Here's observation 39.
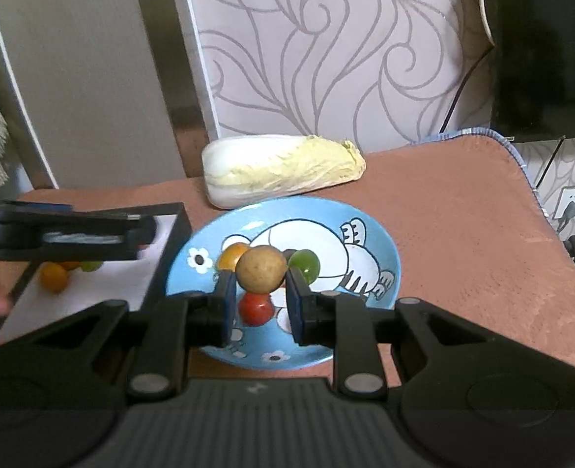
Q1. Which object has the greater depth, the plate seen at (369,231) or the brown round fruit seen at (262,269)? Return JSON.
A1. {"estimate": "plate"}

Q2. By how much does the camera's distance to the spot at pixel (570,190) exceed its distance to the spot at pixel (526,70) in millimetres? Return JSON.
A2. {"estimate_mm": 232}

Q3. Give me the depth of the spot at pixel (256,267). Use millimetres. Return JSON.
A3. {"estimate_mm": 138}

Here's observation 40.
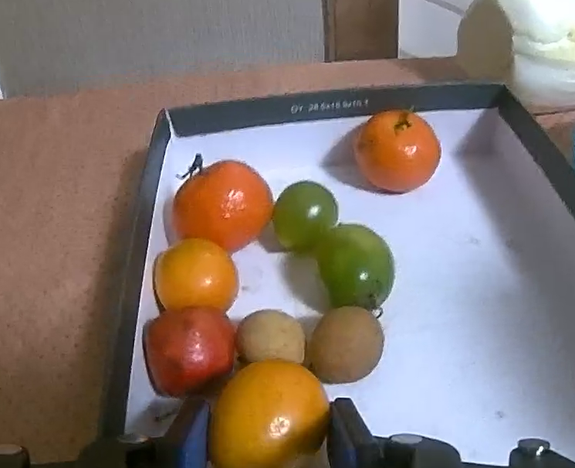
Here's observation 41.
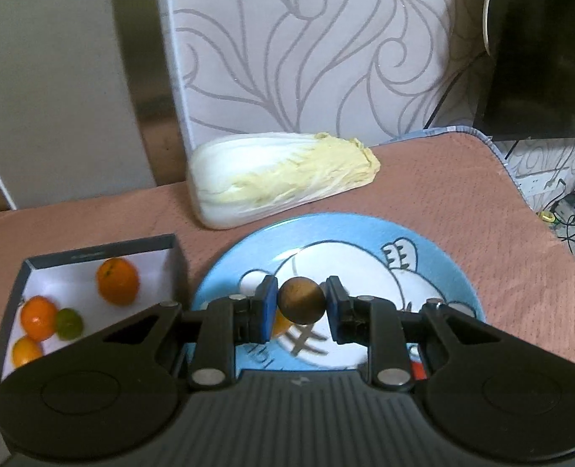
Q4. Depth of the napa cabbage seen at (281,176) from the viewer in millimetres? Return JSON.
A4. {"estimate_mm": 268}

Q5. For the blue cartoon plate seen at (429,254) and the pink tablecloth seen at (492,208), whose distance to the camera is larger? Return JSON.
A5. {"estimate": "pink tablecloth"}

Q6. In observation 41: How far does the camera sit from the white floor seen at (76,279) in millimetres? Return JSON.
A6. {"estimate_mm": 244}

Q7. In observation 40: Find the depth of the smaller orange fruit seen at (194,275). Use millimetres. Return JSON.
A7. {"estimate_mm": 200}

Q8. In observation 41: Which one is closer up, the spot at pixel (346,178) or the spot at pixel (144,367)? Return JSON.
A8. {"estimate": "spot at pixel (144,367)"}

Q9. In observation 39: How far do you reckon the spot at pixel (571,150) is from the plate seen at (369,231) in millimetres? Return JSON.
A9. {"estimate_mm": 614}

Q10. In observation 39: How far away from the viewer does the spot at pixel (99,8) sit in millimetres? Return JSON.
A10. {"estimate_mm": 395}

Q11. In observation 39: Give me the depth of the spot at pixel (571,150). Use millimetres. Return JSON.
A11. {"estimate_mm": 594}

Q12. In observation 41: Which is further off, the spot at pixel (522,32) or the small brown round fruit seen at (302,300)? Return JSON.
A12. {"estimate": "spot at pixel (522,32)"}

